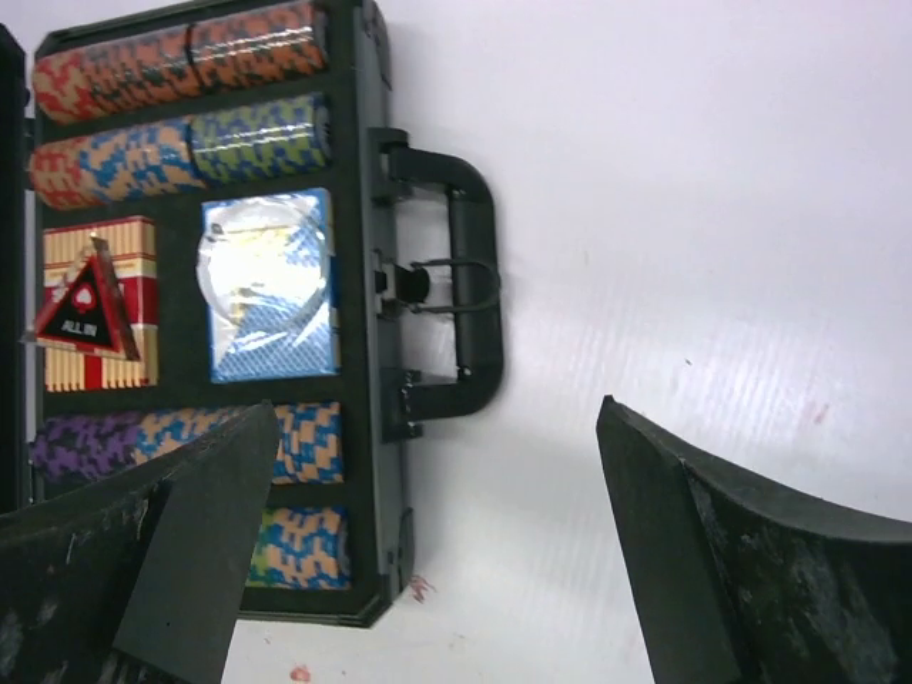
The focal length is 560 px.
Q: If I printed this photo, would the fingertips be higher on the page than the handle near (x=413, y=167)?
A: No.
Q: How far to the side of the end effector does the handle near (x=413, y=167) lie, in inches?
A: It comes to 0.6 inches left.
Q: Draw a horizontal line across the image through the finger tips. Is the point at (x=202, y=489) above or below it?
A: The point at (x=202, y=489) appears below the finger tips in the image.
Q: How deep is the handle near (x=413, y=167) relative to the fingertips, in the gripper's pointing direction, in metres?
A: That'd be 0.173 metres.
